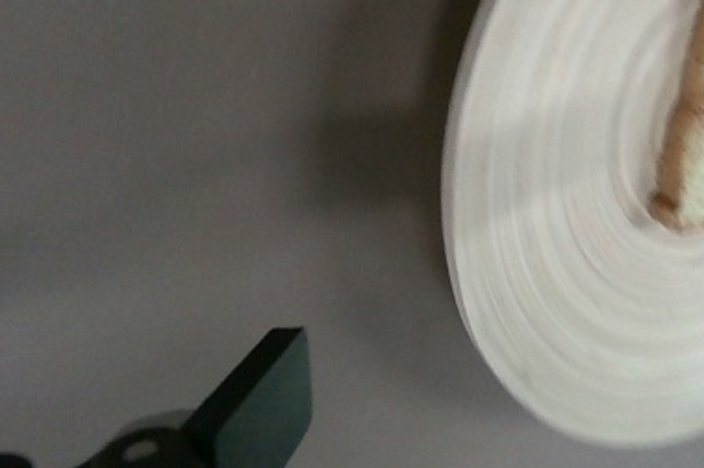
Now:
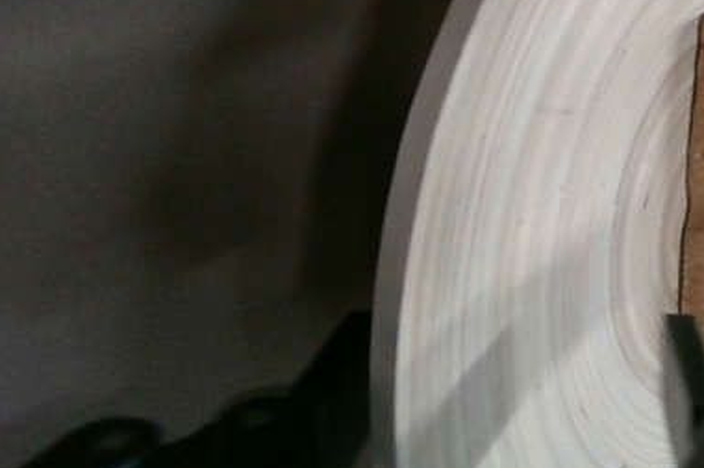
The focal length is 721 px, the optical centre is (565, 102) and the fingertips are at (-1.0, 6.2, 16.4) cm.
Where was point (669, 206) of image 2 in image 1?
[665, 89]
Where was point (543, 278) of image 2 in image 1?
[563, 103]
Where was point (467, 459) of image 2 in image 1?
[495, 208]
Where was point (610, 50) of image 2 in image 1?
out of view
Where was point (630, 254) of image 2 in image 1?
[629, 112]
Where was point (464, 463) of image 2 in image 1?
[492, 208]
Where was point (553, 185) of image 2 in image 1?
[582, 40]
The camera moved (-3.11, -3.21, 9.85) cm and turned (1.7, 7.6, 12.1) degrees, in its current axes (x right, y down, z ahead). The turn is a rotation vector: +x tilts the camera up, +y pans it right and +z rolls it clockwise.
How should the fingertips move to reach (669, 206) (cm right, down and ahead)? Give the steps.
Same point in image 1: (665, 89)
Lens distortion: small
Without the rotation = (665, 89) rotated by (-1.7, -7.6, -12.1) degrees = (567, 100)
Disparity in y = 100 − 206 = -106 px
Pixels from centre = 100 − 102 = -2 px
Depth = (focal length × move down − pixels from centre × move ahead) / disparity = (721 × (-3.21) − (-2) × 9.85) / (-106) = (-2314.41 − (-19.7)) / (-106) = -2294.71 / (-106) = 21.6 cm
Right of the camera = (x − centre x) × depth / focal length = (669 − 565) × 21.6 / 721 = 3.1 cm
Down from the camera = (y − centre y) × depth / focal length = (206 − 102) × 21.6 / 721 = 3.1 cm
Offset = (right, down, depth) − fingertips = (3.1, 3.1, 21.6) − (-1.0, 6.2, 16.4) = (4.1, -3.1, 5.2) cm
Would closing now pinch that exact spot? no
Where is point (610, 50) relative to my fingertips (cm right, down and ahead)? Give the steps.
Same point in image 1: out of view, so can't triangulate
Estimated depth ≈ 17.7 cm
Right of the camera = (x − centre x) × depth / focal length = (610 − 565) × 17.7 / 721 = 1.1 cm
Down from the camera = (y − centre y) × depth / focal length = (50 − 102) × 17.7 / 721 = -1.3 cm
Offset = (right, down, depth) − fingertips = (1.1, -1.3, 17.7) − (-1.0, 6.2, 16.4) = (2.1, -7.5, 1.3) cm
Would closing now pinch that exact spot? no
